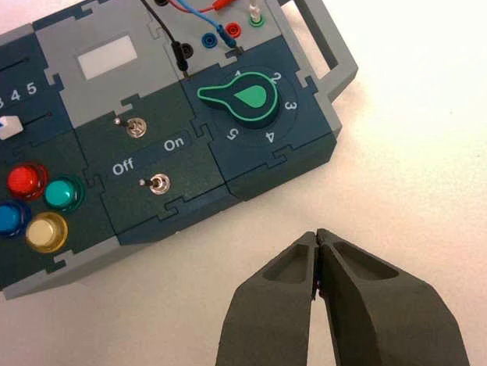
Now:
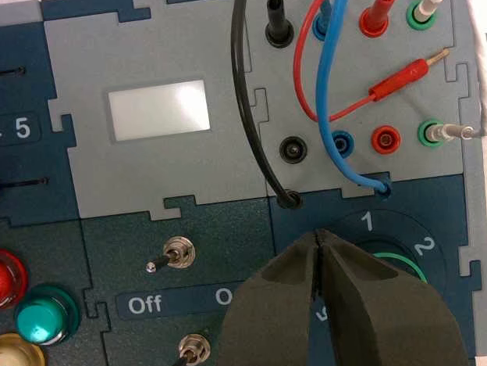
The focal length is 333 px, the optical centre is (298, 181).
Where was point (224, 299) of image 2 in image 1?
[169, 147]
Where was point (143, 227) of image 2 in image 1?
[111, 121]
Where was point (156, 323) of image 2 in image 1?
[132, 176]
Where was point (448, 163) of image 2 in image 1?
[270, 31]
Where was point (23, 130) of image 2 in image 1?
[32, 90]
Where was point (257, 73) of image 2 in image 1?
[156, 21]
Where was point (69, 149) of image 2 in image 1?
[60, 92]
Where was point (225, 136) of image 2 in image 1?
[146, 57]
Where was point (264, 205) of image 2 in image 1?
[178, 85]
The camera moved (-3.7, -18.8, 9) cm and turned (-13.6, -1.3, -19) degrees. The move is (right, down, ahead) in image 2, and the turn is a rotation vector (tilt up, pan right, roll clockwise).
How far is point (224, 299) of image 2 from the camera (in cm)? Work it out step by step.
Match in image 1: (169, 147)
Lens distortion: small
With the camera's turn undone = (169, 147) rotated by (13.6, 1.3, 19) degrees = (202, 23)
Disparity in y = 23 - 299 = -276 px
Pixels from centre = 23 - 181 = -158 px
Depth = (focal length * move down - pixels from centre * move ahead) / disparity = (333 * (-18.8) - (-158) * 9) / (-276) = (-6260.4 - (-1422)) / (-276) = -4838.4 / (-276) = 17.5 cm
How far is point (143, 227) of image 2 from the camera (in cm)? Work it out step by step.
Match in image 1: (111, 121)
Lens distortion: small
With the camera's turn undone = (111, 121) rotated by (13.6, 1.3, 19) degrees = (149, -27)
Disparity in y = -27 - 227 = -254 px
Pixels from centre = -27 - 181 = -208 px
Depth = (focal length * move down - pixels from centre * move ahead) / disparity = (333 * (-18.8) - (-208) * 9) / (-254) = (-6260.4 - (-1872)) / (-254) = -4388.4 / (-254) = 17.3 cm
